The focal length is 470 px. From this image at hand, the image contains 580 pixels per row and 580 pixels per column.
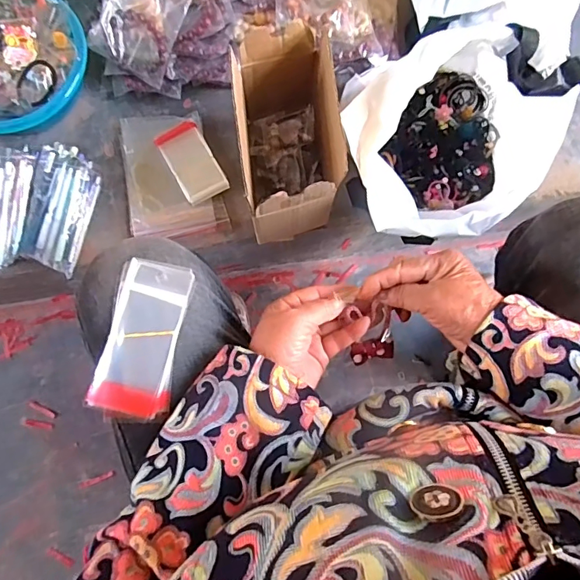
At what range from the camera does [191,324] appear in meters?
0.394

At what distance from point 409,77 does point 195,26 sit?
31.8cm

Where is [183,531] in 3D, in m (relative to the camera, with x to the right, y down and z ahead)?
(-0.069, 0.156, 0.300)

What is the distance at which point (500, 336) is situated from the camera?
34.7 centimetres

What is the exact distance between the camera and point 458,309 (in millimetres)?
356

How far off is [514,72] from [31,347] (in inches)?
34.46

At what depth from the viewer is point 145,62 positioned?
0.670 meters

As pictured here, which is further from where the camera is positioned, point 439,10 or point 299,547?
point 439,10

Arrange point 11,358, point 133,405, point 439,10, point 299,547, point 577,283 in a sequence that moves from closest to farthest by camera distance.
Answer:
point 299,547 < point 133,405 < point 577,283 < point 439,10 < point 11,358

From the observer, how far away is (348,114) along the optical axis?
1.983 feet

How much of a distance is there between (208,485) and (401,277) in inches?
8.53

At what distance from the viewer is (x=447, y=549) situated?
197mm

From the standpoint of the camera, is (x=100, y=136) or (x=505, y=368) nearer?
(x=505, y=368)

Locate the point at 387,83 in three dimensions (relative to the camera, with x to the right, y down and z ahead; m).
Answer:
(0.115, -0.244, 0.551)

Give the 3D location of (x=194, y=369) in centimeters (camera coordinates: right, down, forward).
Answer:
(-8.0, 6.7, 39.0)

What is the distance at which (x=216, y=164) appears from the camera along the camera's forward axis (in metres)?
0.696

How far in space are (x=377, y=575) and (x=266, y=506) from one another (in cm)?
7.6

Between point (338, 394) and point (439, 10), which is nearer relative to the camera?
point (439, 10)

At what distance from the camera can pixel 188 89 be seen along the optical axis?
2.363 feet

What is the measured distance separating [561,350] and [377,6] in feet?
2.065

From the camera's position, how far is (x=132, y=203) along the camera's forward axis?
2.252 feet

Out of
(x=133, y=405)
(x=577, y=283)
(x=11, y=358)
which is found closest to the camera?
(x=133, y=405)

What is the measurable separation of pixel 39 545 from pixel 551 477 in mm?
858
